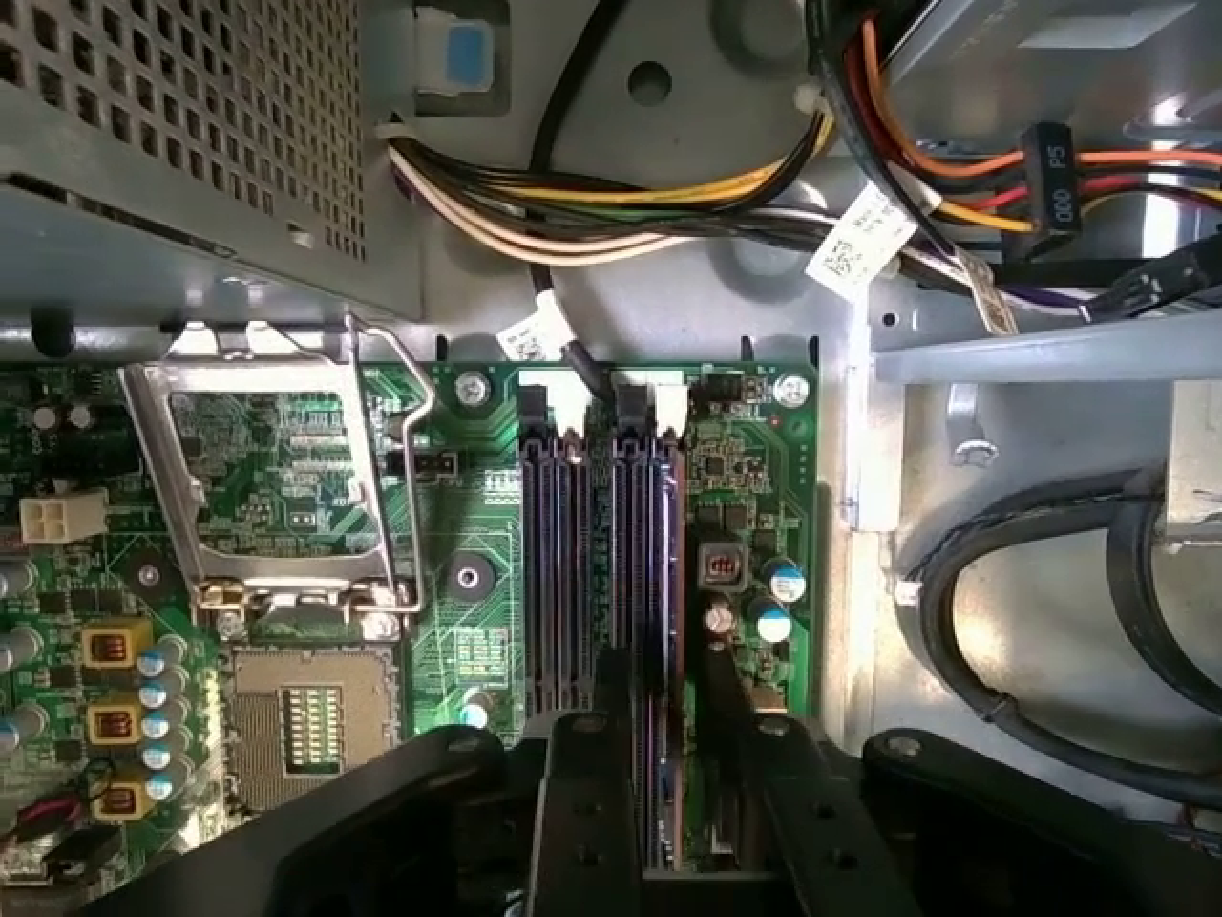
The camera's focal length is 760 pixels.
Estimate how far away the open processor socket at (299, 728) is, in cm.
17.9
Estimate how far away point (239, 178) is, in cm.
9.0
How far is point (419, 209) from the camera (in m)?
0.172
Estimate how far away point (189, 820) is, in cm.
17.9
